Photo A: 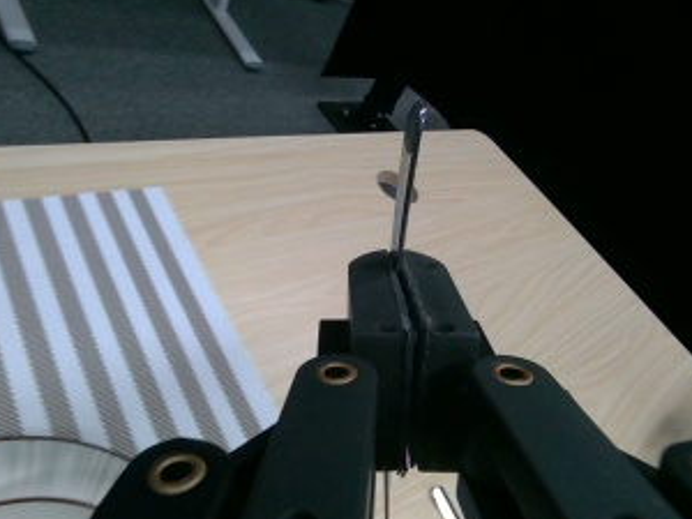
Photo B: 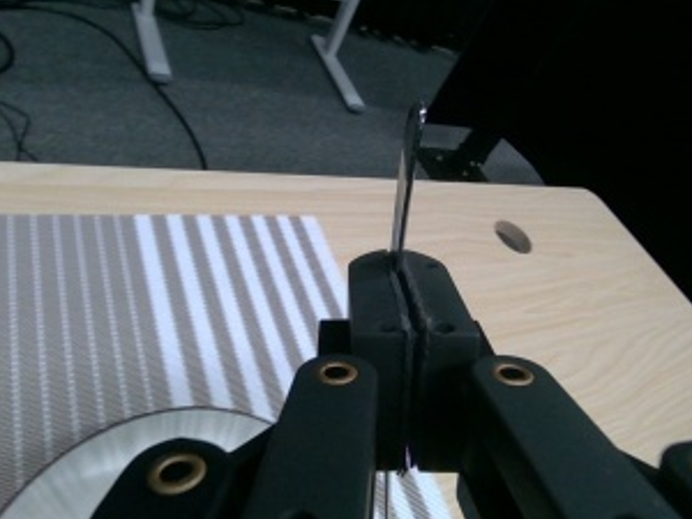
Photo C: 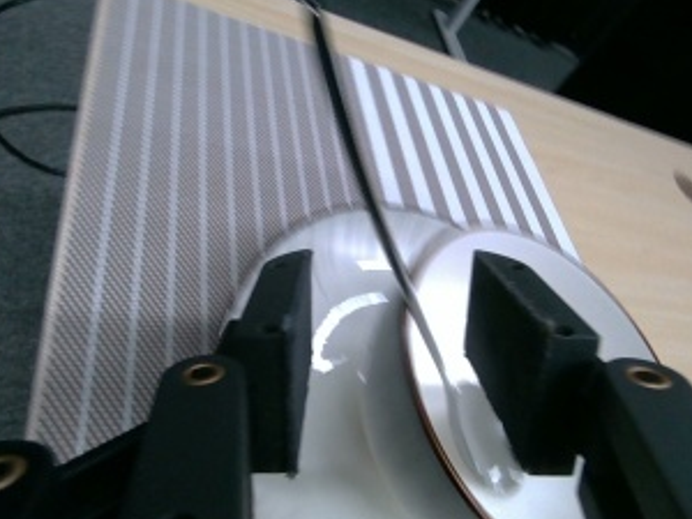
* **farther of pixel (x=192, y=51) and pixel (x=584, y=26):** pixel (x=584, y=26)
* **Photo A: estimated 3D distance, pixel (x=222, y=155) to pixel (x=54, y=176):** 13.7cm
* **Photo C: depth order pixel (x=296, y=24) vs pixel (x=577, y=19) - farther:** pixel (x=577, y=19)
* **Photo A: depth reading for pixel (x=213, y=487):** 5.3cm
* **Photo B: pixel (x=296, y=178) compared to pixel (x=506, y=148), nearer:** pixel (x=296, y=178)
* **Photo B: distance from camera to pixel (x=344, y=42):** 244.4cm
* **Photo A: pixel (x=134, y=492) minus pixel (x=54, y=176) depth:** -30.4cm
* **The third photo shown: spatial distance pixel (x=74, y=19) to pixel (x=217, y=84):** 124.3cm
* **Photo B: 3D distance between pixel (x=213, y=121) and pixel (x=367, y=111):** 70.9cm
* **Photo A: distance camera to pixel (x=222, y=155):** 44.6cm
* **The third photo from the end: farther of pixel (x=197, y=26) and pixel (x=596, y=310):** pixel (x=197, y=26)
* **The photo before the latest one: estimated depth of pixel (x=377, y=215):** 48.6cm
